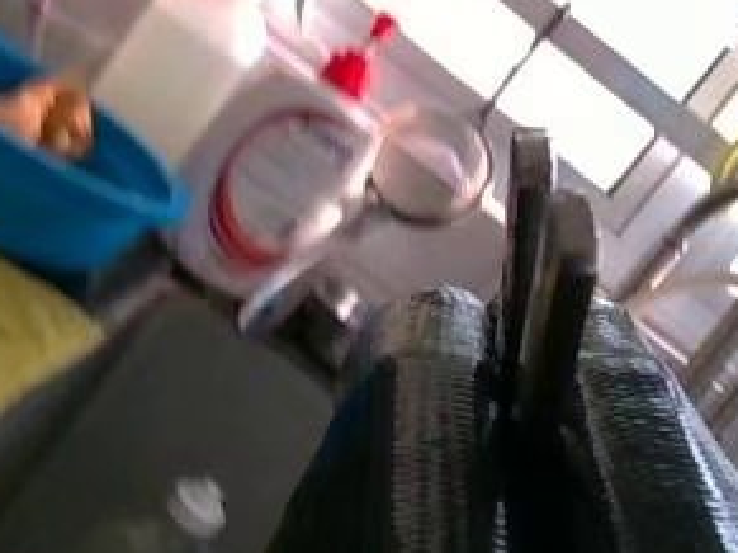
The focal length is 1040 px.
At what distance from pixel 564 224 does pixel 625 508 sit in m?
0.018

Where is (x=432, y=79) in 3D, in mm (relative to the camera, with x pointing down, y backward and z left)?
(-123, -633, -40)

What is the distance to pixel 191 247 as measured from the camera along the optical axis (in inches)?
23.61

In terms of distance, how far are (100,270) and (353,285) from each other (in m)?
0.185

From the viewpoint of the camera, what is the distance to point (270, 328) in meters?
0.612

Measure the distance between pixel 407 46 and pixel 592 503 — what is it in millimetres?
578

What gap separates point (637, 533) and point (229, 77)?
564 millimetres

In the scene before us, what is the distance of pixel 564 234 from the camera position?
0.065 metres

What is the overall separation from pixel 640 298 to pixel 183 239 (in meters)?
0.278

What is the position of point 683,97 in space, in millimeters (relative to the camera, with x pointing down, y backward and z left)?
(-129, -721, -227)

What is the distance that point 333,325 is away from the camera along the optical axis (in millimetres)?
617

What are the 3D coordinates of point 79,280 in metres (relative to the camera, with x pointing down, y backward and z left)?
(0.002, -0.490, 0.137)

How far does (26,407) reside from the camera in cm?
38.5

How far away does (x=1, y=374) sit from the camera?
363mm

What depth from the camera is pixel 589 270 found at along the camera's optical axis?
0.211 ft

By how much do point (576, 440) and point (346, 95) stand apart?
21.54 inches

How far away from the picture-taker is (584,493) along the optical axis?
64mm

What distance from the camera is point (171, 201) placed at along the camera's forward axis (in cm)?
50.4
